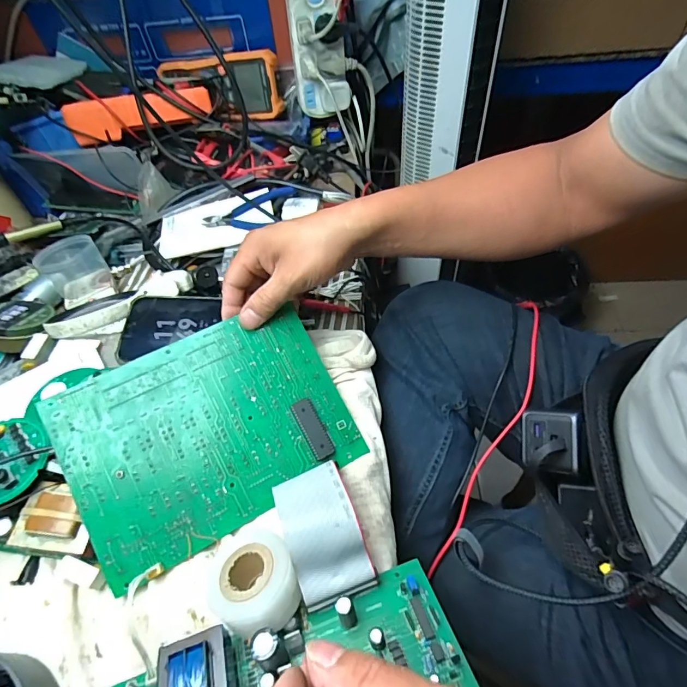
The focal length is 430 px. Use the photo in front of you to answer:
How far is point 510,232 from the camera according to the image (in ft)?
1.31

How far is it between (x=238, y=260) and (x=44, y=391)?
0.666ft

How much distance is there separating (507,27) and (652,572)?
73.3 cm

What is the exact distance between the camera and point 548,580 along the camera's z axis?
0.39 m

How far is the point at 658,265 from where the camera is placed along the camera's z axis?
132.3cm

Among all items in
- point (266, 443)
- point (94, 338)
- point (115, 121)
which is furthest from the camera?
point (115, 121)

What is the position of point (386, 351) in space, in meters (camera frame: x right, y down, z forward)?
(0.049, 0.009, 0.483)

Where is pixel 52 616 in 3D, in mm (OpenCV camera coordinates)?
(-214, 200, 316)

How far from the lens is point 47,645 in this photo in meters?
0.30

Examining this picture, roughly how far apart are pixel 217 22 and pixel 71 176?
29.1 cm

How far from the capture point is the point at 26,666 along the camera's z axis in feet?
0.94

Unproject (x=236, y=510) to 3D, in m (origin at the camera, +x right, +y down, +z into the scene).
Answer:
(-0.085, 0.132, 0.342)

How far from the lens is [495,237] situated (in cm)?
40.1

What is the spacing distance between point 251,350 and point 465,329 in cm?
23.0

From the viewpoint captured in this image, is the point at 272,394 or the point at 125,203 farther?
the point at 125,203

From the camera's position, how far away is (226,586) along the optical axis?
0.930ft

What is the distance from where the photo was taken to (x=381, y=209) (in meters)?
0.37

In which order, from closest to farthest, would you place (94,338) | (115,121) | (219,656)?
(219,656) → (94,338) → (115,121)

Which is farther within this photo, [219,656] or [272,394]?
[272,394]

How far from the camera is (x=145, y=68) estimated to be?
0.64m

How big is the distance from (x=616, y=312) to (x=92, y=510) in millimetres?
1430

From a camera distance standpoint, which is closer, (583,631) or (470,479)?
(583,631)

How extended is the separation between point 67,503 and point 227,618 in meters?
0.15
